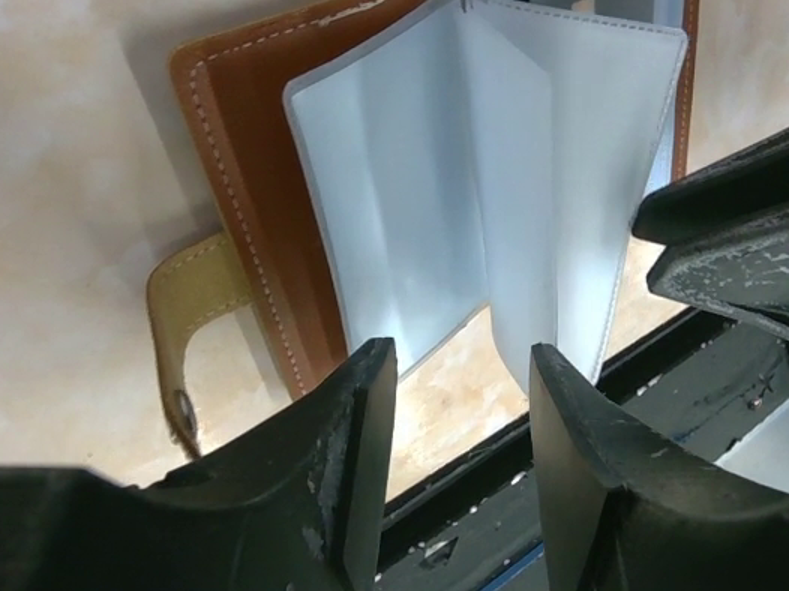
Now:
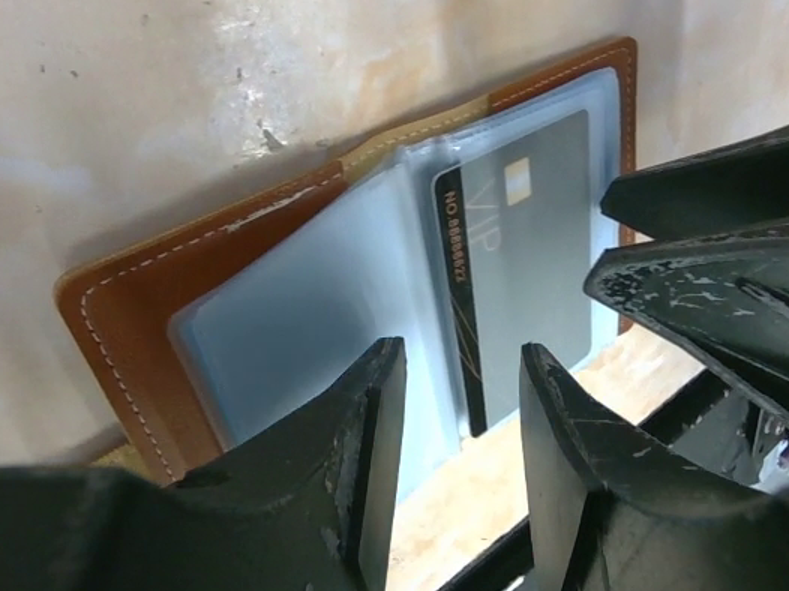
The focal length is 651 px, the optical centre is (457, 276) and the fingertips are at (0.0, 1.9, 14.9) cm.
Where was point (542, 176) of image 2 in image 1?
[606, 14]
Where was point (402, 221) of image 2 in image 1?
[473, 40]
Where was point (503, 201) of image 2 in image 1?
[567, 37]
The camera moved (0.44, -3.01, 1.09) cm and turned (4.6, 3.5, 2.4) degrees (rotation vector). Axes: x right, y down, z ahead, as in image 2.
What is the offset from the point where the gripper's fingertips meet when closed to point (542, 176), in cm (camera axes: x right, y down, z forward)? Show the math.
Same point in image 1: (606, 14)
Lens distortion: small
With the camera's turn undone = (606, 14) rotated by (-4.6, -3.5, -2.4) degrees = (552, 71)
Shift in y = 71 - 176 = -105 px
Pixels from centre = 71 - 276 = -205 px
Depth = (focal length × move down - pixels from centre × move ahead) / shift = (651 × (-3.01) - (-205) × 1.09) / (-105) = (-1959.51 - (-223.45)) / (-105) = -1736.06 / (-105) = 16.5 cm
Right of the camera = (x - centre x) × depth / focal length = (542 - 457) × 16.5 / 651 = 2.2 cm
Down from the camera = (y - centre y) × depth / focal length = (176 - 276) × 16.5 / 651 = -2.5 cm
Offset = (right, down, depth) - fingertips = (2.2, -2.5, 16.5) - (0.0, 1.9, 14.9) = (2.2, -4.4, 1.6) cm
Between the fingers? no
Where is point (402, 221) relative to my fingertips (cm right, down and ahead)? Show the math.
Same point in image 1: (473, 40)
Lens distortion: small
With the camera's turn undone = (473, 40) rotated by (-4.6, -3.5, -2.4) degrees = (425, 98)
Shift in y = 98 - 221 = -123 px
Pixels from centre = 98 - 276 = -178 px
Depth = (focal length × move down - pixels from centre × move ahead) / shift = (651 × (-3.01) - (-178) × 1.09) / (-123) = (-1959.51 - (-194.02)) / (-123) = -1765.49 / (-123) = 14.4 cm
Right of the camera = (x - centre x) × depth / focal length = (402 - 457) × 14.4 / 651 = -1.2 cm
Down from the camera = (y - centre y) × depth / focal length = (221 - 276) × 14.4 / 651 = -1.2 cm
Offset = (right, down, depth) - fingertips = (-1.2, -1.2, 14.4) - (0.0, 1.9, 14.9) = (-1.2, -3.1, -0.5) cm
Between the fingers? no
